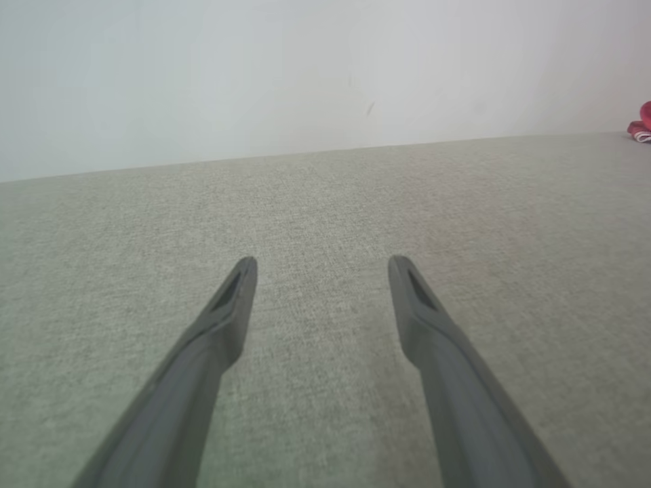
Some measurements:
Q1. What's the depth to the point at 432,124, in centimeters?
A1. 51.8 centimeters

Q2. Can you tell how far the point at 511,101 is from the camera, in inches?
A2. 21.1 inches

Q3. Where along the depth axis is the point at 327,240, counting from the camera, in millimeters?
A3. 166 millimeters

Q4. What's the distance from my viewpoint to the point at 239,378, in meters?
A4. 0.104 meters

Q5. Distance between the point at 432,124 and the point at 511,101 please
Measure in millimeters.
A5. 143 millimeters

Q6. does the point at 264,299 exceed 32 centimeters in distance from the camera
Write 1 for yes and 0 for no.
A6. 0

